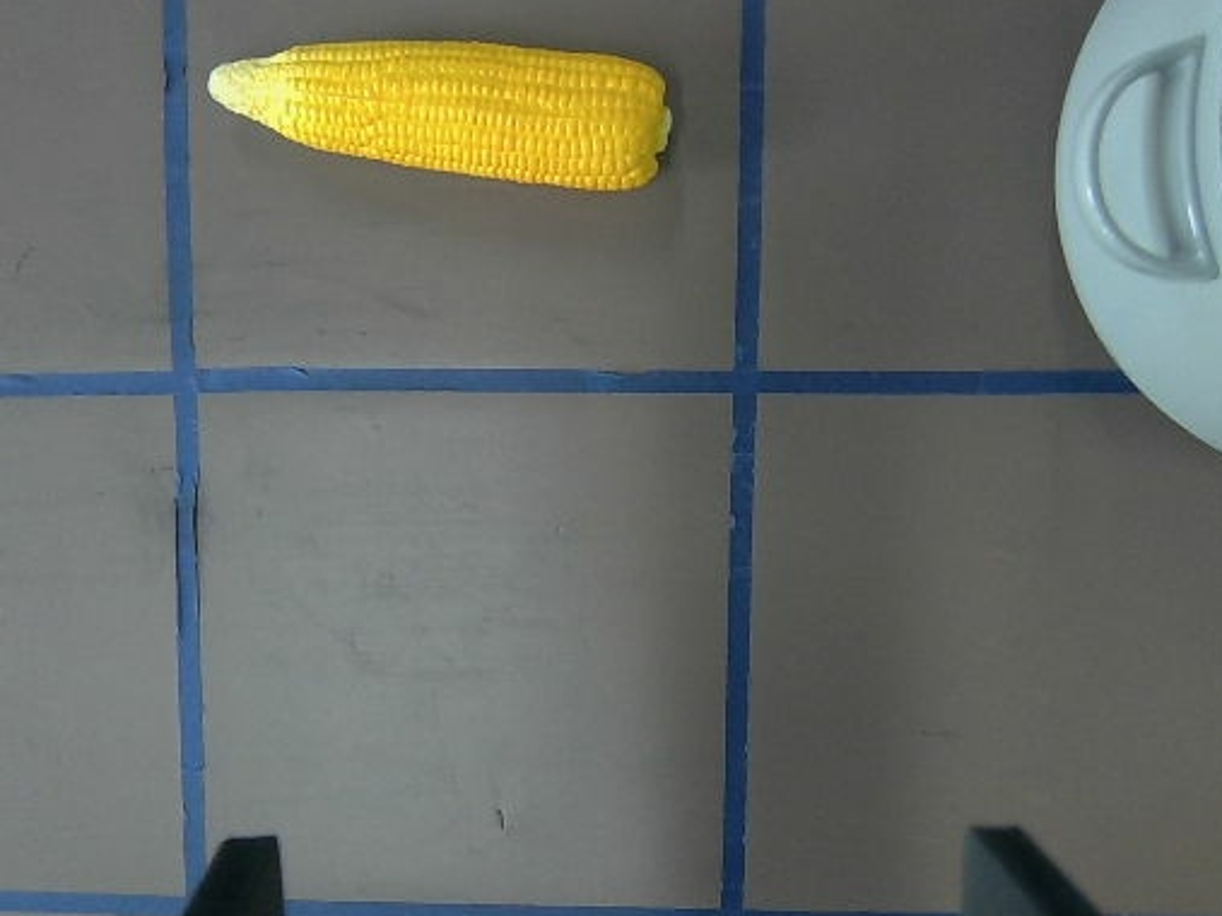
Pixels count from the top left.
Tell me how long the corn is, end to end. Tell me briefly. The physical length of the corn comes to roughly 0.182 m.
Estimate the corn's real width, not how big it looks in the image. Tell me briefly. The width across the corn works out to 0.047 m.
Give me the depth of the pot handle. Tell me briefly. The depth of the pot handle is 0.340 m.
In this picture, how far from the camera is the corn? Tell me briefly. The distance between the lens and the corn is 0.421 m.
